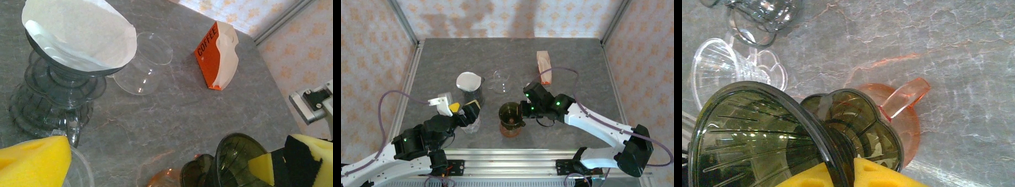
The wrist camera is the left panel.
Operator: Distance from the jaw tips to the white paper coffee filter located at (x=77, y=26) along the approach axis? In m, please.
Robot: Still 0.167 m.
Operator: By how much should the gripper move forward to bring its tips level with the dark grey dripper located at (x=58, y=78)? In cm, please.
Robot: 15.3 cm from the fingertips.
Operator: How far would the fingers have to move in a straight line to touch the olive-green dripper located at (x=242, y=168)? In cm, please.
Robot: About 22.5 cm.
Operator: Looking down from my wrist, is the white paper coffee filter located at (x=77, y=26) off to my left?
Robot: Yep.
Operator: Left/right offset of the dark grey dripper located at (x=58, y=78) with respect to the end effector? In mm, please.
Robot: For the dark grey dripper located at (x=58, y=78): 141 mm left.
